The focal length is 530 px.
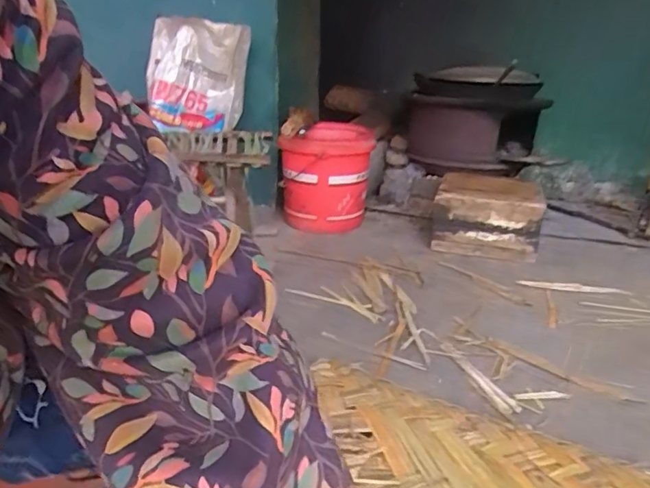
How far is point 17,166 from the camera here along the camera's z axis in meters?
0.209

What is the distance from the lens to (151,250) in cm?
22.7

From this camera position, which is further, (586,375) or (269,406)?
(586,375)

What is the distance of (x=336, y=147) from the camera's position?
1469mm

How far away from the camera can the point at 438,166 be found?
1.769 metres

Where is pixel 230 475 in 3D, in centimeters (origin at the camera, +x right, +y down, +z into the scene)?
(-4.4, 10.7, 24.5)

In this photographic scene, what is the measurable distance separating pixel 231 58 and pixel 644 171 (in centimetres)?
155.8

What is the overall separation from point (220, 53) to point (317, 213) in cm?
52.1

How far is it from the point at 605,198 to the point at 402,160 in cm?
80.7

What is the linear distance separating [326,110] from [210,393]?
2.128m

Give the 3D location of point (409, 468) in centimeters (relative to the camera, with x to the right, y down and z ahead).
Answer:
(10.1, 26.8, 63.0)

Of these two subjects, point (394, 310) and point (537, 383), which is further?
point (394, 310)

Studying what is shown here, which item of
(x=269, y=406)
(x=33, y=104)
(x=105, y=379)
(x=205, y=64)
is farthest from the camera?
(x=205, y=64)

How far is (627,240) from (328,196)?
87.9cm

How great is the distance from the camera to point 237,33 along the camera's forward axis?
1432 mm

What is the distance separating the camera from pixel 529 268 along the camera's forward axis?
132.5 centimetres

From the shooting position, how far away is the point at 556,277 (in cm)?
127.1

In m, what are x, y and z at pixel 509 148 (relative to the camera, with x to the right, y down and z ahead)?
(0.687, -0.357, 1.975)

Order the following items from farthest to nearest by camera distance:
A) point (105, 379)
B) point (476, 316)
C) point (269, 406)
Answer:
point (476, 316) > point (105, 379) > point (269, 406)

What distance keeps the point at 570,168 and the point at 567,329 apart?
1.222m

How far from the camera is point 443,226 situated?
137.2 centimetres

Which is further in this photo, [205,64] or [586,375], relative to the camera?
[205,64]

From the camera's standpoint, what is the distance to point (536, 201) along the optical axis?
51.44 inches
